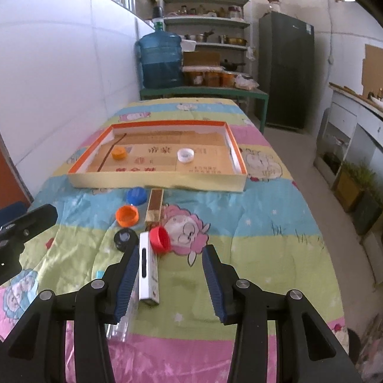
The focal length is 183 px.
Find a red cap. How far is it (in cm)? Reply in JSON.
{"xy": [160, 240], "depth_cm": 19.3}
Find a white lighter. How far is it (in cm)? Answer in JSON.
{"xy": [148, 268], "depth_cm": 16.6}
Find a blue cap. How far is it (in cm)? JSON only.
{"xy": [136, 195], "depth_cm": 25.8}
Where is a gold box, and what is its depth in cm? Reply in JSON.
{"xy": [155, 206], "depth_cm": 23.5}
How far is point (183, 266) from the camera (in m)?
0.190
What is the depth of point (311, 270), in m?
0.163
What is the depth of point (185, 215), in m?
0.241
